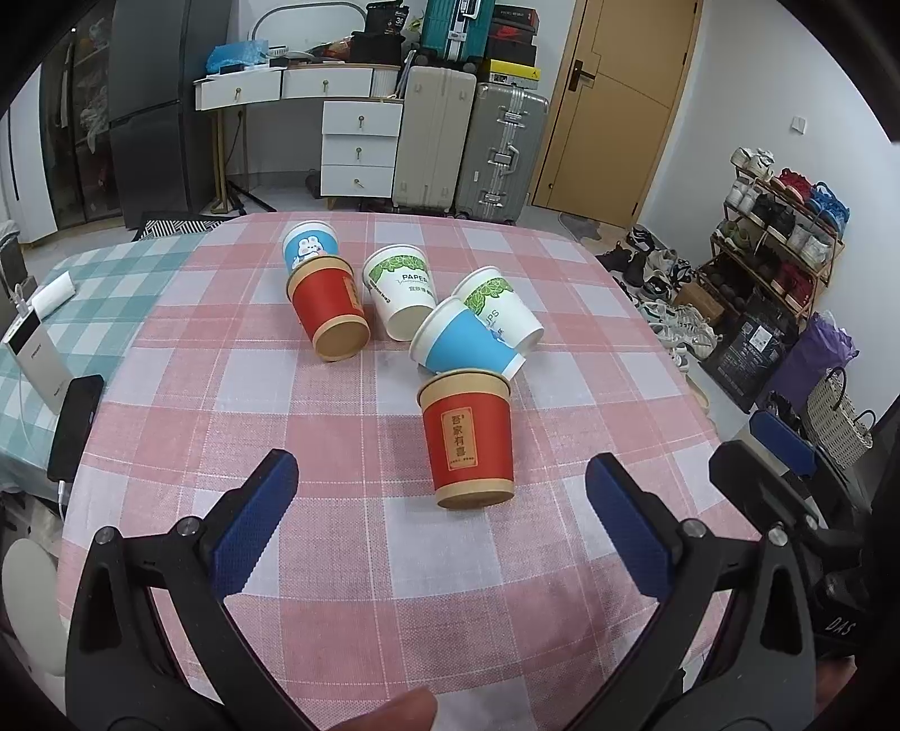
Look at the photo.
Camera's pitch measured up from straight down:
44 degrees
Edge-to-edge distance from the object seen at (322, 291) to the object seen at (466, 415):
8.6 cm
